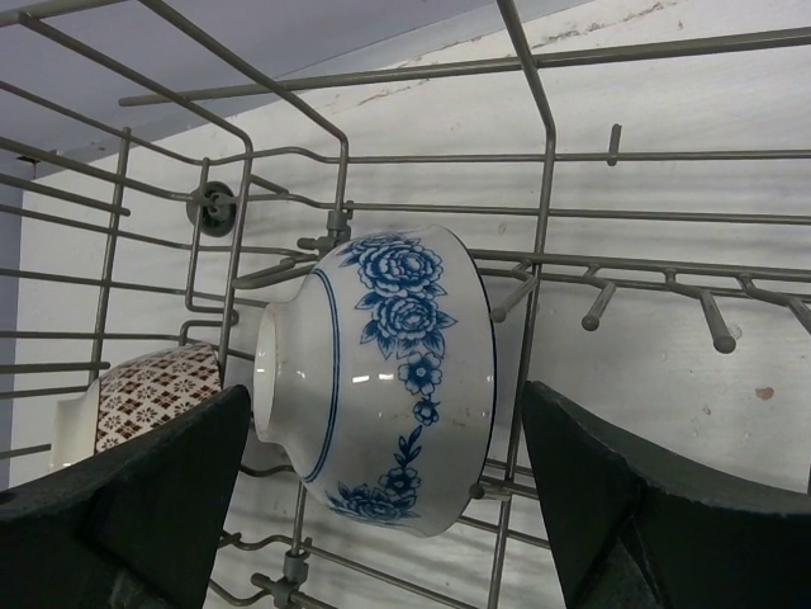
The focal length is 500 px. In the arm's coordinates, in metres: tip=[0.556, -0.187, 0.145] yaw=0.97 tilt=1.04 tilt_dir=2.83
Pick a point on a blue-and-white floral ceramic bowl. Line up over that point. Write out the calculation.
Blue-and-white floral ceramic bowl: at (375, 368)
Spot straight below the gripper: (386, 390)
Error right in the picture: about 0.000 m
Error up in the picture: about 0.006 m
Picture right, in the arm's axes = (cos(yaw), sin(yaw)) = (cos(0.97), sin(0.97)) = (0.565, 0.825)
Picture up, in the arm's axes = (-sin(yaw), cos(yaw)) = (-0.825, 0.565)
Move = error right * picture right + error up * picture up = 0.000 * (0.565, 0.825) + 0.006 * (-0.825, 0.565) = (-0.005, 0.003) m
Target = tip + move = (0.556, -0.187) + (-0.005, 0.003) = (0.551, -0.184) m
Length of the move = sqrt((-0.005)^2 + 0.003^2) = 0.006 m
Lined up before moving (within 0.02 m)? 0.006 < 0.02, so yes
